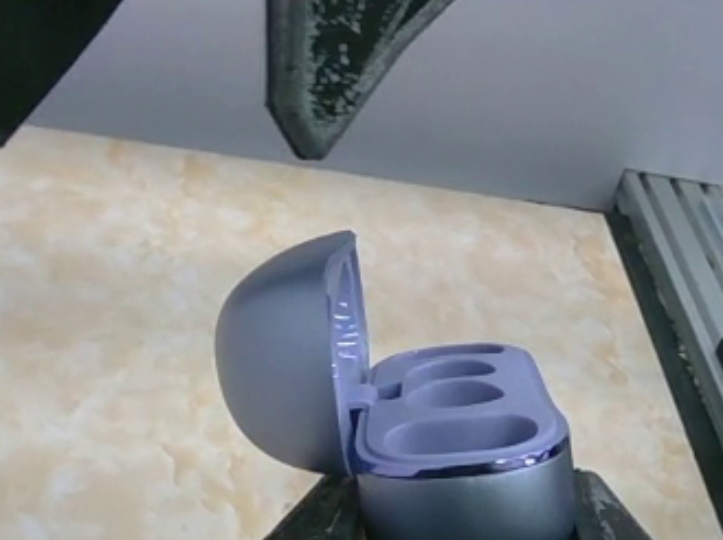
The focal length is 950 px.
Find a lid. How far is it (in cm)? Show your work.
Pixel: (288, 323)
Endpoints: (219, 367), (367, 350)
Size in pixels = sqrt((367 - 219)**2 + (367 - 350)**2) = 149 px
Actual size ~ 2.0 cm
Depth = focal length * actual size / size in pixels = 950 * 2.0 / 149 = 12.8 cm
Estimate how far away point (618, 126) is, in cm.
79.3
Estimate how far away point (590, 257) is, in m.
0.714
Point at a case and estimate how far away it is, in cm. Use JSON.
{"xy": [438, 422], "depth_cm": 12.0}
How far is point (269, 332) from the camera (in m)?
0.125
